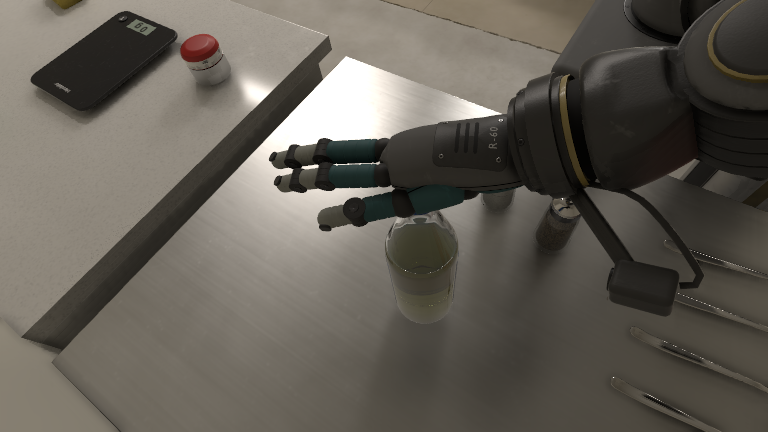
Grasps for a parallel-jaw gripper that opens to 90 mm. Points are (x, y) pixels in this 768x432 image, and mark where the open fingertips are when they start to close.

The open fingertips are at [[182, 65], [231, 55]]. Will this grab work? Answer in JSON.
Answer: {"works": true}

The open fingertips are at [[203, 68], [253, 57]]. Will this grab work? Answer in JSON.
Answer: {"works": false, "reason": "finger_hits_object"}

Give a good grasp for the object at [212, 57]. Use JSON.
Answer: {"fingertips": [[182, 71], [229, 50]]}

